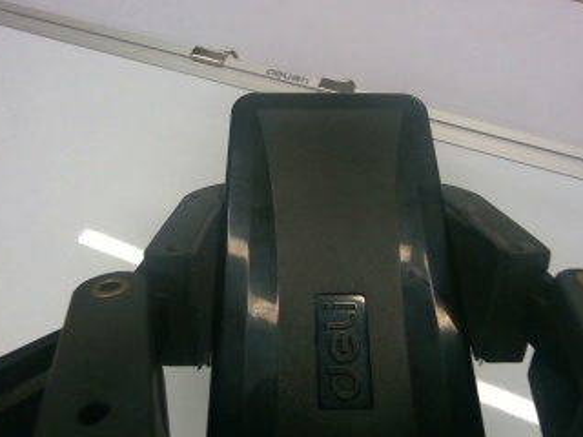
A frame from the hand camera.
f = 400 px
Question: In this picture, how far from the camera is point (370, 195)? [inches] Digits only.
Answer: 3

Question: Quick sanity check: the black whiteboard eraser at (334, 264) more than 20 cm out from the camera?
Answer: No

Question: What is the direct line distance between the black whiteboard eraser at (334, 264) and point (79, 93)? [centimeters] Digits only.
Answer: 18

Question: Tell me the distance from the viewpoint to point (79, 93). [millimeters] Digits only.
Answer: 200

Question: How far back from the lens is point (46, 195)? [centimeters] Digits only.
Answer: 17

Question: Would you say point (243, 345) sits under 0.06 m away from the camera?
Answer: No

